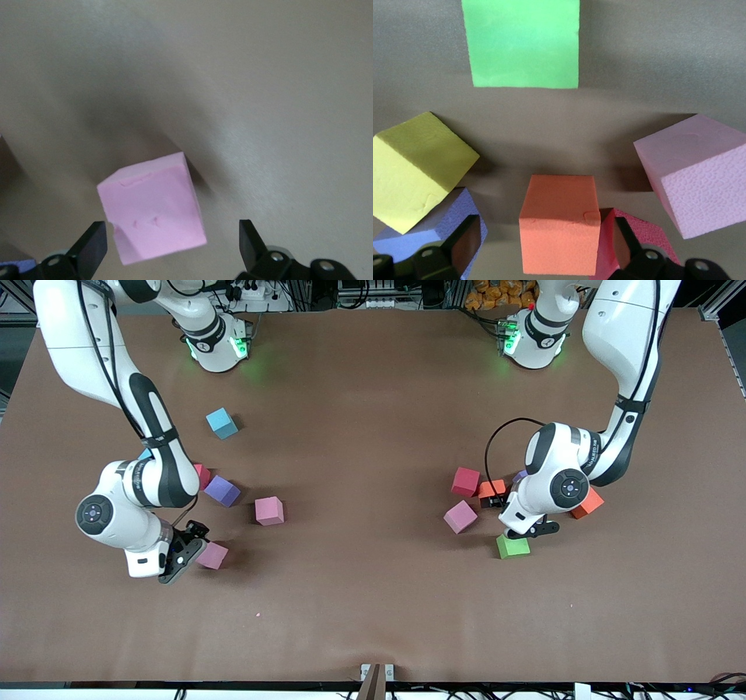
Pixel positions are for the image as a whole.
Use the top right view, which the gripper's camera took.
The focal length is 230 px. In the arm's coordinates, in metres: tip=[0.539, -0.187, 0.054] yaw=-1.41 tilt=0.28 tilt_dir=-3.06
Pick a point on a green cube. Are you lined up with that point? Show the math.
Green cube: pixel (525, 41)
Going straight down, the gripper lands at: (547, 228)
Error right in the picture: about -0.007 m
Error up in the picture: about 0.125 m
Picture right, in the arm's axes = (cos(yaw), sin(yaw)) = (cos(-1.41), sin(-1.41)) = (0.160, -0.987)
Picture up, in the arm's axes = (-sin(yaw), cos(yaw)) = (0.987, 0.160)
Move = error right * picture right + error up * picture up = -0.007 * (0.160, -0.987) + 0.125 * (0.987, 0.160) = (0.122, 0.027) m
Target = tip + move = (0.539, -0.187) + (0.122, 0.027) = (0.661, -0.160) m
Distance to move = sqrt(0.122^2 + 0.027^2) = 0.125 m
Lined up (within 0.02 m)? 0.125 >= 0.02, so no
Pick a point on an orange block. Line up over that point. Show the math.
Orange block: pixel (559, 224)
Going straight down, the gripper lands at: (547, 228)
Error right in the picture: about 0.010 m
Error up in the picture: about 0.003 m
Picture right, in the arm's axes = (cos(yaw), sin(yaw)) = (cos(-1.41), sin(-1.41)) = (0.160, -0.987)
Picture up, in the arm's axes = (-sin(yaw), cos(yaw)) = (0.987, 0.160)
Move = error right * picture right + error up * picture up = 0.010 * (0.160, -0.987) + 0.003 * (0.987, 0.160) = (0.005, -0.009) m
Target = tip + move = (0.539, -0.187) + (0.005, -0.009) = (0.544, -0.196) m
Distance to move = sqrt(0.005^2 + (-0.009)^2) = 0.010 m
Lined up to begin with (within 0.02 m)? 0.010 < 0.02, so yes
